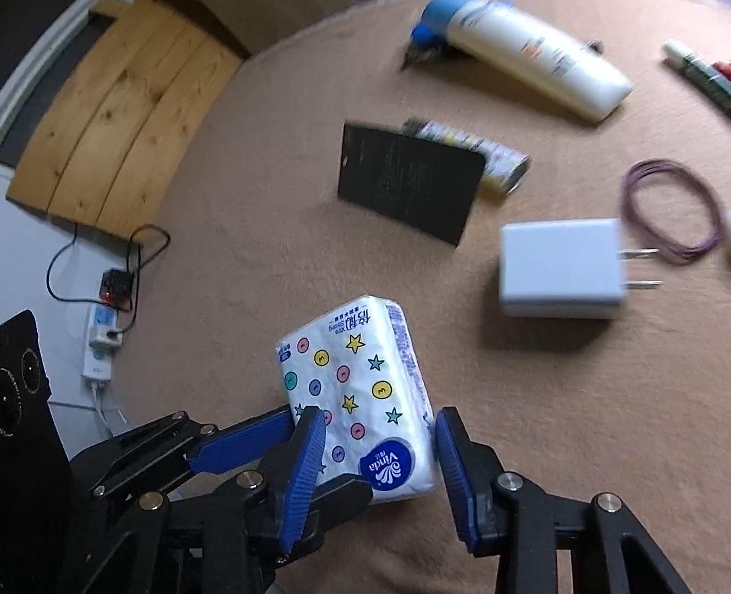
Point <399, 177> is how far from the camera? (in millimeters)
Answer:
Close to 160mm.
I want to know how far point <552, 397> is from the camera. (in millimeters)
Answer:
About 113mm from the camera.
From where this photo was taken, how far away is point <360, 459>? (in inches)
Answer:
4.4in.
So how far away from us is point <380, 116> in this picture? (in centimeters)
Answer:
I'd estimate 21.3cm.
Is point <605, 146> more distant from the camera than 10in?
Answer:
no
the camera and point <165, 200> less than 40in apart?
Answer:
yes
